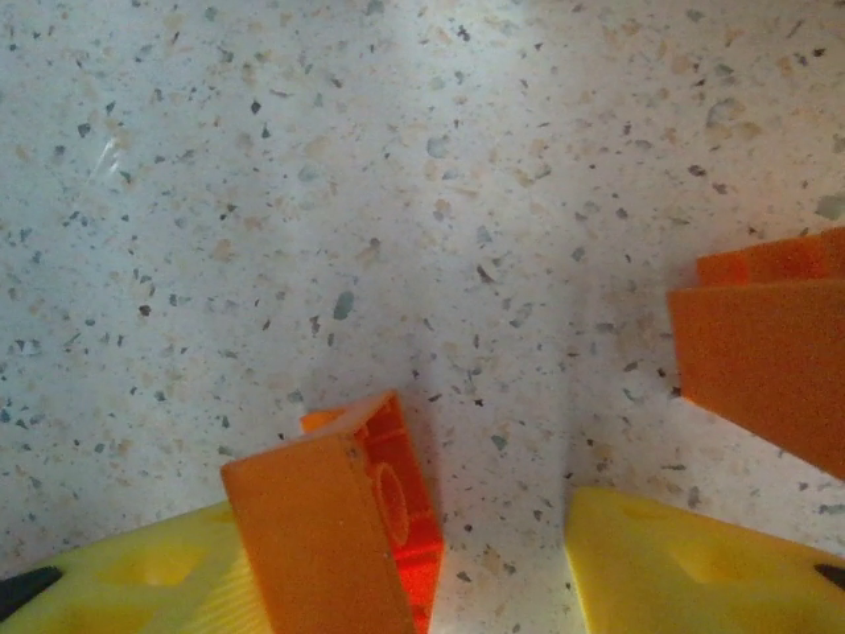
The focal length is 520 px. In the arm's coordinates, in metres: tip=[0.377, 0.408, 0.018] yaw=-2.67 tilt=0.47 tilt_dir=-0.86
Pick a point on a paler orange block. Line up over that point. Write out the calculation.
Paler orange block: pixel (338, 527)
Spot straight below the gripper: (432, 514)
Error right in the image ~ -0.008 m
Error up in the image ~ 0.009 m, after correcting for the viewing angle (in raw pixels, the point is below the landing spot)
Image right, in the arm's axes = (cos(yaw), sin(yaw)) = (cos(-2.67), sin(-2.67)) = (-0.891, -0.454)
Image up, in the arm's axes = (-sin(yaw), cos(yaw)) = (0.454, -0.891)
Move = error right * image right + error up * image up = -0.008 * (-0.891, -0.454) + 0.009 * (0.454, -0.891) = (0.011, -0.004) m
Goal = tip + move = (0.377, 0.408) + (0.011, -0.004) = (0.388, 0.404) m
Distance to move = sqrt(0.011**2 + (-0.004)**2) = 0.012 m
Lined up to begin with (within 0.02 m)? 0.012 < 0.02, so yes
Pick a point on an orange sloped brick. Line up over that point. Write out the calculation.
Orange sloped brick: pixel (758, 346)
Spot straight below the gripper: (432, 514)
Error right in the image ~ 0.042 m
Error up in the image ~ 0.032 m
Image right, in the arm's axes = (cos(yaw), sin(yaw)) = (cos(-2.67), sin(-2.67)) = (-0.891, -0.454)
Image up, in the arm's axes = (-sin(yaw), cos(yaw)) = (0.454, -0.891)
Move = error right * image right + error up * image up = 0.042 * (-0.891, -0.454) + 0.032 * (0.454, -0.891) = (-0.023, -0.048) m
Goal = tip + move = (0.377, 0.408) + (-0.023, -0.048) = (0.354, 0.360) m
Distance to move = sqrt((-0.023)**2 + (-0.048)**2) = 0.053 m
Lined up to begin with (within 0.02 m)? 0.053 >= 0.02, so no
